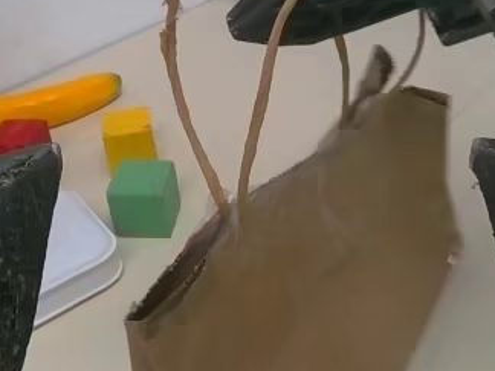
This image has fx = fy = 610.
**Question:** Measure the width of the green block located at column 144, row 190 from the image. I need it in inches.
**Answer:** about 2.1 in

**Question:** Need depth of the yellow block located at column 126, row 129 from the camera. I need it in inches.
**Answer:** about 19.3 in

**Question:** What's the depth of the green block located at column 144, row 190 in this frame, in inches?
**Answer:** about 16.4 in

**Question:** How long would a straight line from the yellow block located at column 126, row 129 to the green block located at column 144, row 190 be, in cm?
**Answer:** about 8.8 cm

